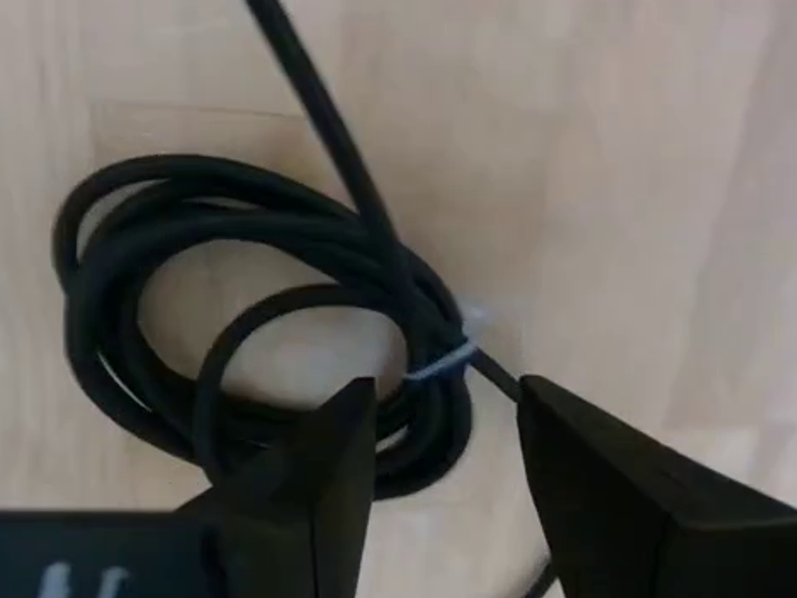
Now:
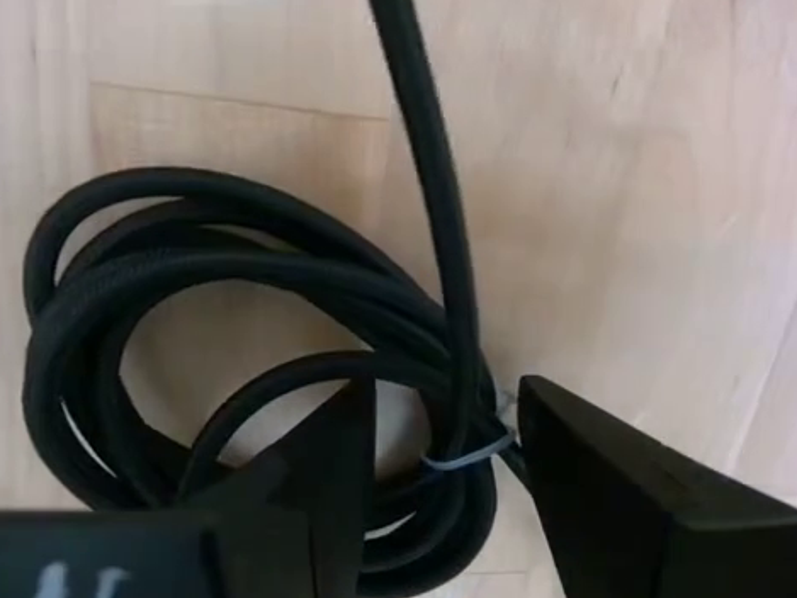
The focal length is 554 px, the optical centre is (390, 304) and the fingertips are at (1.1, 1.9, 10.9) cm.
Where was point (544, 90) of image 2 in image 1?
[466, 83]
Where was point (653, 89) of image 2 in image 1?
[562, 78]
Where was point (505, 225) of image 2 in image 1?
[446, 197]
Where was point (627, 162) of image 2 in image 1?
[547, 138]
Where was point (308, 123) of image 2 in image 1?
[270, 123]
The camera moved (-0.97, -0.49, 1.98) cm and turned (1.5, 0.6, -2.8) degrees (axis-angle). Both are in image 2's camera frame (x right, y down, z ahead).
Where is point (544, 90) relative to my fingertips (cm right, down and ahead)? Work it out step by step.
Same point in image 1: (466, 83)
Lens distortion: small
With the camera's turn undone = (466, 83) rotated by (-1.5, -0.6, 2.8) degrees = (470, 104)
Parallax in x = 470 - 544 = -74 px
Pixels from centre = 470 - 390 = 80 px
Depth = (focal length · move right - pixels from centre · move ahead) / parallax = (554 · (-0.97) - 80 · 1.98) / (-74) = (-537.38 - 158.4) / (-74) = -695.78 / (-74) = 9.4 cm
Right of the camera = (x - centre x) · depth / focal length = (544 - 390) · 9.4 / 554 = 2.6 cm
Down from the camera = (y - centre y) · depth / focal length = (90 - 304) · 9.4 / 554 = -3.6 cm
From the fingertips = (right, down, depth) - fingertips = (2.6, -3.6, 9.4) - (1.1, 1.9, 10.9) = (1.5, -5.5, -1.5) cm
Between the fingers? no
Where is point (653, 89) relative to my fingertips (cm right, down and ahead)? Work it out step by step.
Same point in image 1: (562, 78)
Lens distortion: small
With the camera's turn undone = (562, 78) rotated by (-1.5, -0.6, 2.8) degrees = (564, 104)
Parallax in x = 564 - 653 = -89 px
Pixels from centre = 564 - 390 = 174 px
Depth = (focal length · move right - pixels from centre · move ahead) / parallax = (554 · (-0.97) - 174 · 1.98) / (-89) = (-537.38 - 344.52) / (-89) = -881.9 / (-89) = 9.9 cm
Right of the camera = (x - centre x) · depth / focal length = (653 - 390) · 9.9 / 554 = 4.7 cm
Down from the camera = (y - centre y) · depth / focal length = (89 - 304) · 9.9 / 554 = -3.8 cm
From the fingertips = (right, down, depth) - fingertips = (4.7, -3.8, 9.9) - (1.1, 1.9, 10.9) = (3.6, -5.7, -1.0) cm
Between the fingers? no
